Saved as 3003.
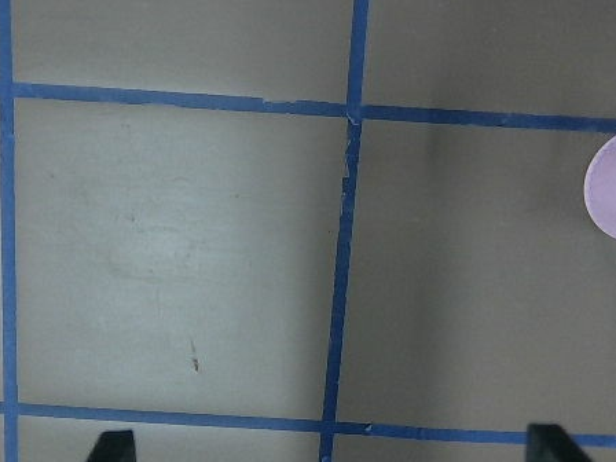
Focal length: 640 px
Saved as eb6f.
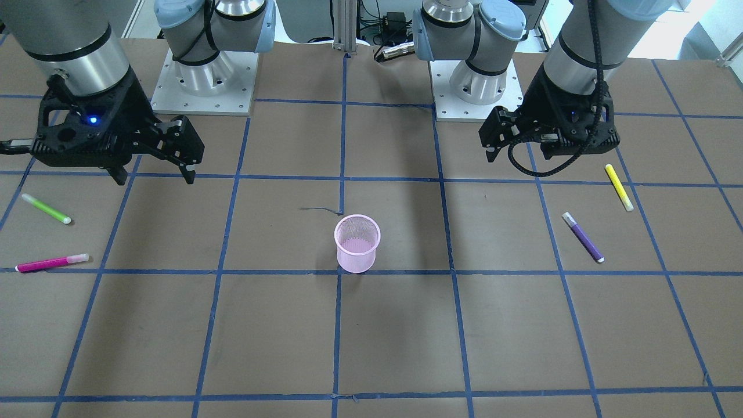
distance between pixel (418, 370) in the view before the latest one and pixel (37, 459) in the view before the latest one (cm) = 30.0
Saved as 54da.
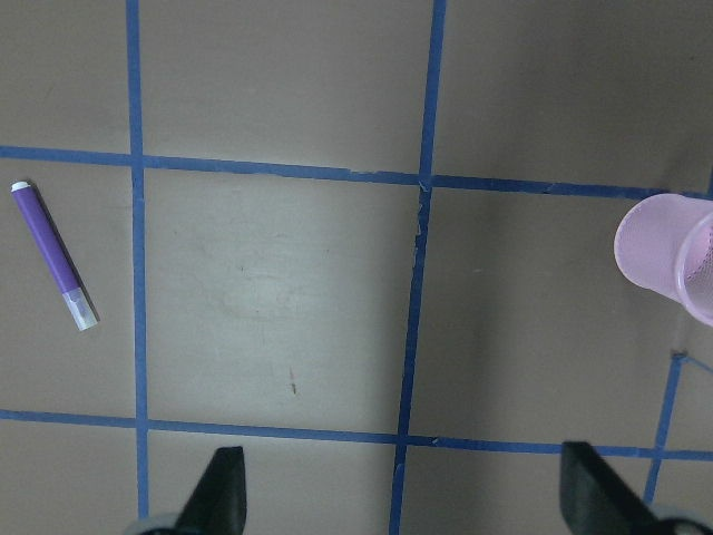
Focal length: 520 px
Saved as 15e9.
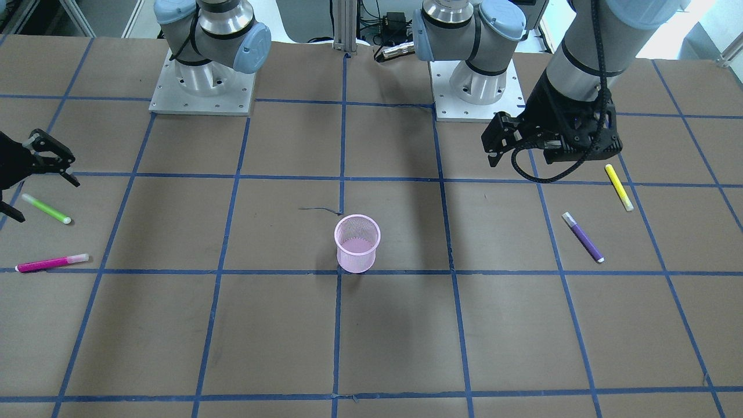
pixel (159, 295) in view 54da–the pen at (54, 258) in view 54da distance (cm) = 9.1
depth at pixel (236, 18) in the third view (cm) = 40.6
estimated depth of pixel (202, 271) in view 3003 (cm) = 46.1
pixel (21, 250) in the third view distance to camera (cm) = 44.5
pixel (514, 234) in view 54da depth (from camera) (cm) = 44.1
